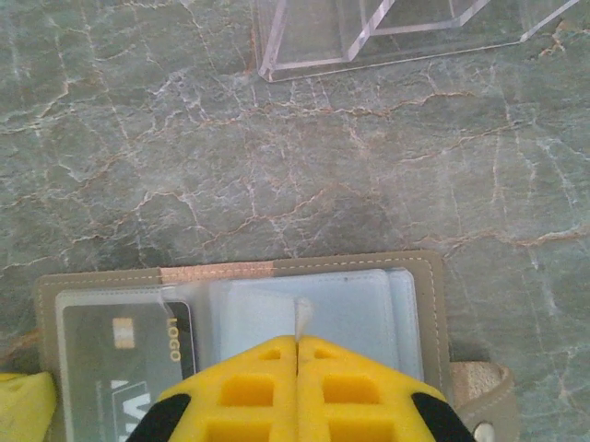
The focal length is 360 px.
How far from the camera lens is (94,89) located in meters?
0.147

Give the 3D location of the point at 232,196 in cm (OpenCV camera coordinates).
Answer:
(-2.5, -0.8, 13.8)

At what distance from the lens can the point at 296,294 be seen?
0.132 metres

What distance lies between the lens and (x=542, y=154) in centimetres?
12.3

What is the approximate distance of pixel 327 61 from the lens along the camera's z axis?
133mm

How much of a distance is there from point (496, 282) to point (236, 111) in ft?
0.371

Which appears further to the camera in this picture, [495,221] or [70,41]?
[70,41]

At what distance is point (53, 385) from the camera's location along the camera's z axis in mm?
142

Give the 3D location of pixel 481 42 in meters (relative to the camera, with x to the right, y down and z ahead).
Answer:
(0.064, -0.062, 0.126)

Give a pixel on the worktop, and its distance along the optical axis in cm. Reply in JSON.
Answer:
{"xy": [277, 157], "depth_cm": 13.6}

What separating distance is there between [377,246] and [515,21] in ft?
0.301

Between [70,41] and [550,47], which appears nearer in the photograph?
[550,47]

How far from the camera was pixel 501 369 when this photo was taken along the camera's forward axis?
4.74 inches

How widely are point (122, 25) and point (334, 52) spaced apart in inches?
3.46

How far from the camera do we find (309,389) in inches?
2.56

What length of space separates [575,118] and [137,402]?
0.185 meters

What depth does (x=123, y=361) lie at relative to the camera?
0.440 feet

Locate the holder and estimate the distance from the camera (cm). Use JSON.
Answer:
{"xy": [429, 277], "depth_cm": 12.8}
